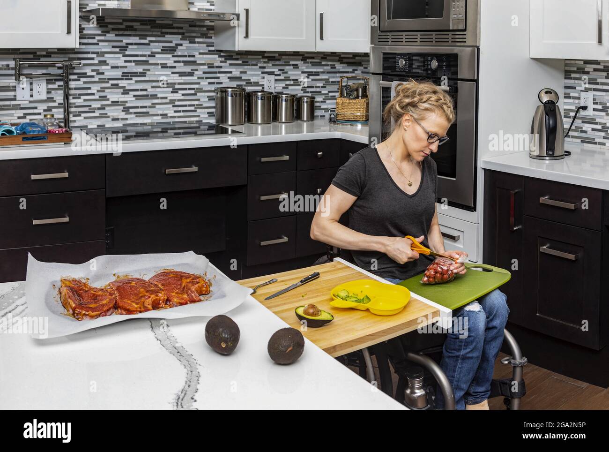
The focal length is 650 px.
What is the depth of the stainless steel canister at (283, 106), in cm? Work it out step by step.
Opposite edges: (284, 93), (284, 122)
True span parallel to the image plane ≈ 18.4 cm
Apparent span = 122 - 93 = 29 px
Depth = focal length * true span / apparent span = 650 * 18.4 / 29 = 412.4 cm
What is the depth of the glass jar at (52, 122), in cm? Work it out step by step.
Opposite edges: (46, 113), (55, 129)
True span parallel to the image plane ≈ 9.5 cm
Apparent span = sqrt((55 - 46)^2 + (129 - 113)^2) = 18 px
Depth = focal length * true span / apparent span = 650 * 9.5 / 18 = 343.1 cm
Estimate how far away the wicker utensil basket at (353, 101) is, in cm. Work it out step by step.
Opposite edges: (352, 75), (352, 122)
True span parallel to the image plane ≈ 29.4 cm
Apparent span = 122 - 75 = 47 px
Depth = focal length * true span / apparent span = 650 * 29.4 / 47 = 406.6 cm
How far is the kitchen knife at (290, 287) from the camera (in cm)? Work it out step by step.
Opposite edges: (267, 300), (319, 272)
True span parallel to the image plane ≈ 15.5 cm
Apparent span = sqrt((319 - 267)^2 + (300 - 272)^2) = 59 px
Depth = focal length * true span / apparent span = 650 * 15.5 / 59 = 170.8 cm
